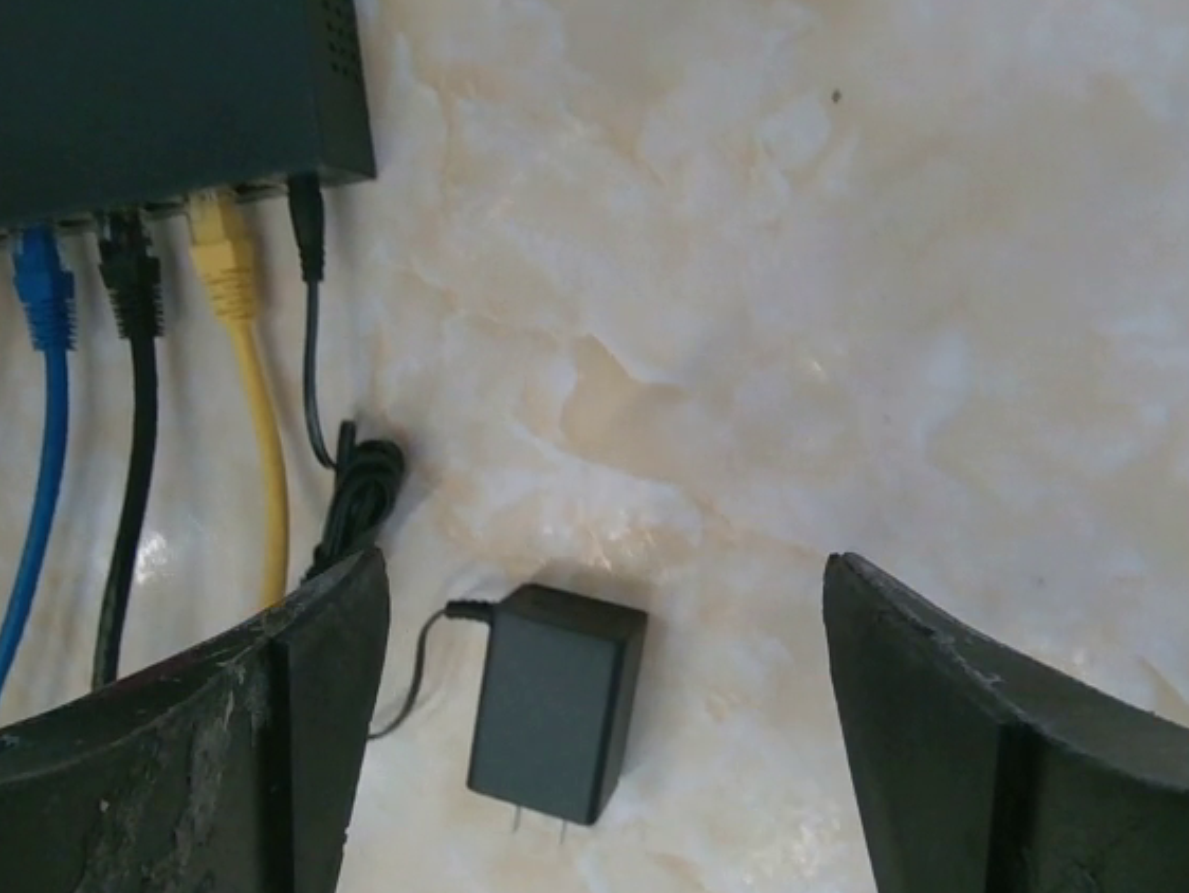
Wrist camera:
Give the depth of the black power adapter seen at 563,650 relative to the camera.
It's roughly 8.4 in from the lens.

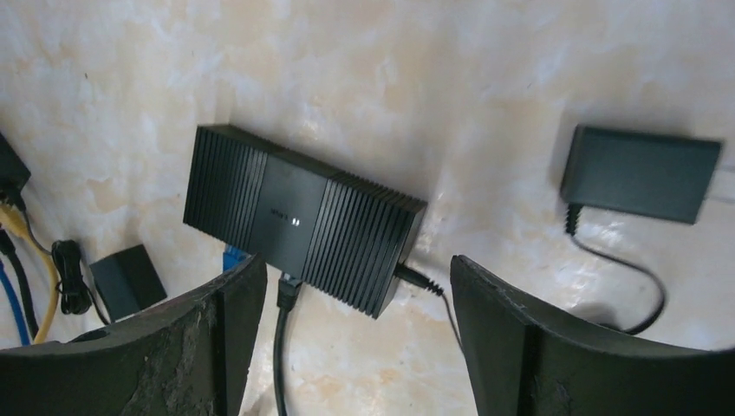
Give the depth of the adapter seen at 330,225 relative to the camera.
It's roughly 8.0 in from the lens.

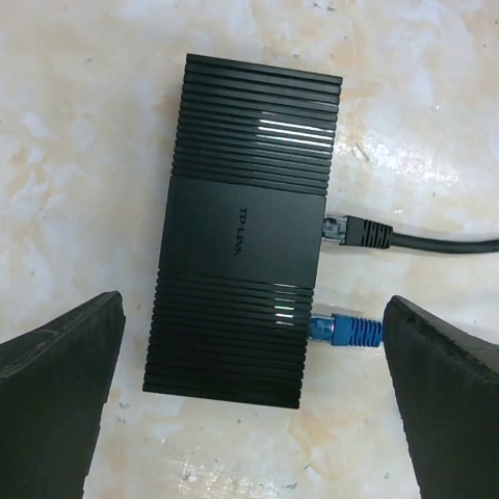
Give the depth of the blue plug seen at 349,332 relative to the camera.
It's roughly 7.7 in from the lens.

